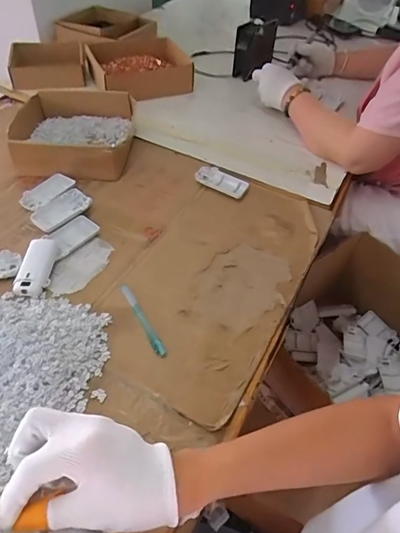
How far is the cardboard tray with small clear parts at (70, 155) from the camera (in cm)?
80.8
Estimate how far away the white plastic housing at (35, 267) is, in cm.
61.0
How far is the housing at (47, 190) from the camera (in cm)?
73.3
